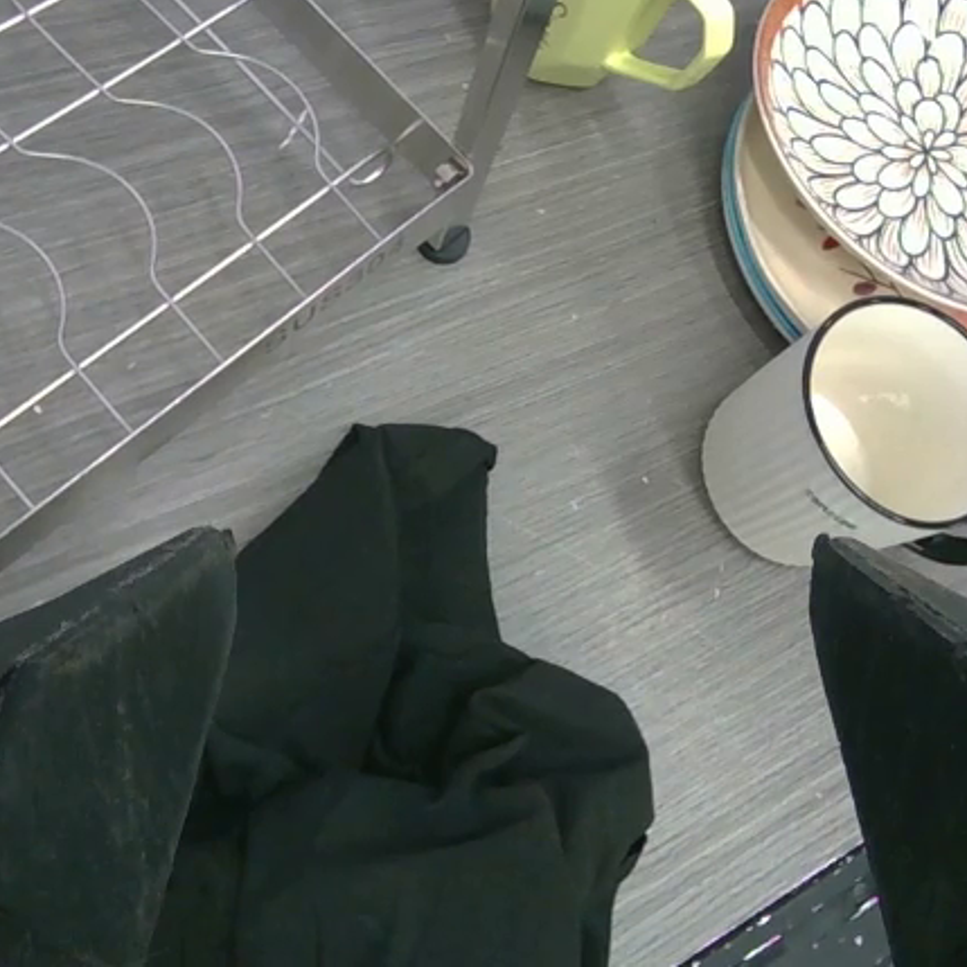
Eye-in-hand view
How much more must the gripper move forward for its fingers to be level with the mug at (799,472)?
About 0.131 m
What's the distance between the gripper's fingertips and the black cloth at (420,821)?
About 0.147 m
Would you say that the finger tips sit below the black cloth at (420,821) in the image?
No
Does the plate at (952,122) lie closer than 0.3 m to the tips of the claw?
No
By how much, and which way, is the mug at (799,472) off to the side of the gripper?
Right: 0.097 m
